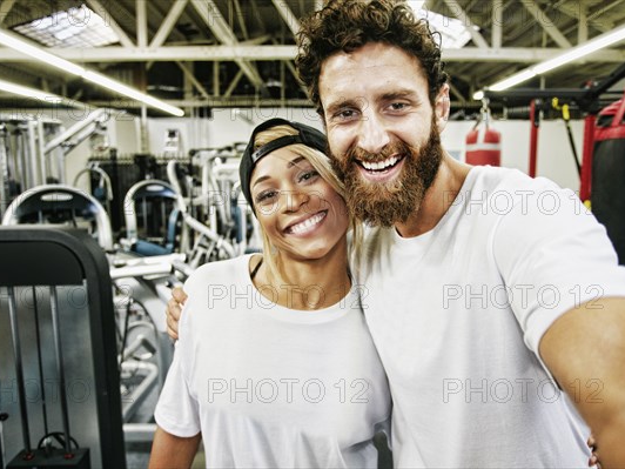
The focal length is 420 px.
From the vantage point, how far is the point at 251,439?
1.13 meters

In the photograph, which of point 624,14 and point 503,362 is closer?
point 503,362

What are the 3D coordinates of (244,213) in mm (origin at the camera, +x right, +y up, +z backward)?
(-853, 268, -5383)

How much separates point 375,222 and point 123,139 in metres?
10.5

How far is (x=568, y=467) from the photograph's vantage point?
0.96 metres

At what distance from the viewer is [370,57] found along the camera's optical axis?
0.99 meters

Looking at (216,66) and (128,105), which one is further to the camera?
(128,105)

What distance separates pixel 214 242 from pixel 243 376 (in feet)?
12.7

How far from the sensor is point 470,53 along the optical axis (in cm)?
600

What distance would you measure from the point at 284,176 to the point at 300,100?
7712mm

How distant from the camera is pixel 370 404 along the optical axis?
1.08 meters

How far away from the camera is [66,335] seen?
1.17 meters

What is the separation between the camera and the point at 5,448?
125 centimetres

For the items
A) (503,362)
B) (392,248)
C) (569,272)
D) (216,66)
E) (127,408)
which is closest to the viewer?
(569,272)

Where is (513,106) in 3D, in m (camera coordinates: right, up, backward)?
(1.98, 1.26, -4.10)

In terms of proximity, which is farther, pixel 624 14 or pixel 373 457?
pixel 624 14

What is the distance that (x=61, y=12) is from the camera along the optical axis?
471 centimetres

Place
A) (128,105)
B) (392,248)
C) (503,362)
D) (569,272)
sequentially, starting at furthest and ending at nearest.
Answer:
(128,105) > (392,248) > (503,362) > (569,272)

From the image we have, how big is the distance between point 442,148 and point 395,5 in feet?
1.21

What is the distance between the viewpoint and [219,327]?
115cm

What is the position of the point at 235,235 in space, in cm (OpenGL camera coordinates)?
(-111, -2, -616)

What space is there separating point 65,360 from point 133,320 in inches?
162

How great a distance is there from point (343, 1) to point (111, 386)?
1.11 m
